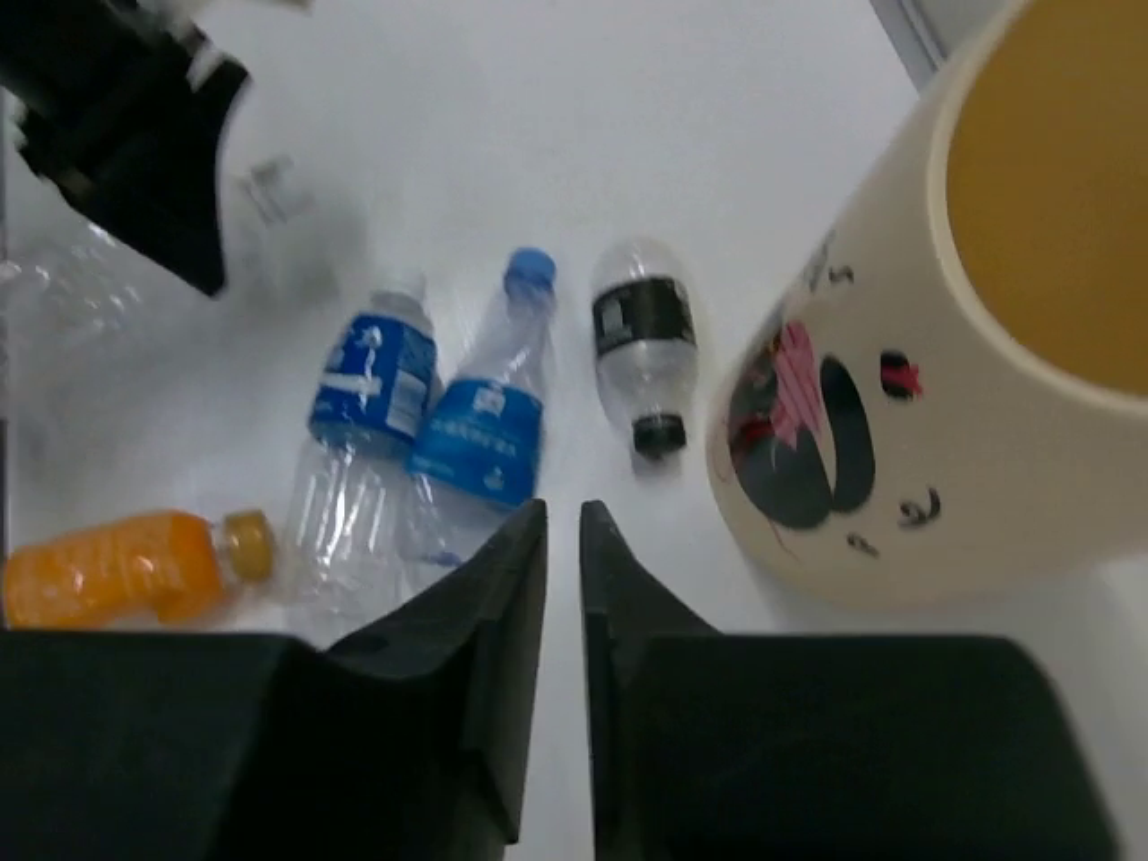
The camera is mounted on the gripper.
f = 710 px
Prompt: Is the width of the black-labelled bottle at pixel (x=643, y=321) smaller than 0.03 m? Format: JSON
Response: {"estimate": false}

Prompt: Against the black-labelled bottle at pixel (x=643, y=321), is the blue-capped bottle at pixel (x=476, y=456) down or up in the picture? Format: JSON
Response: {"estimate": "down"}

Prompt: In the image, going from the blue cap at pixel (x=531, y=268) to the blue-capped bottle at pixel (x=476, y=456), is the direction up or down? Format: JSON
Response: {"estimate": "down"}

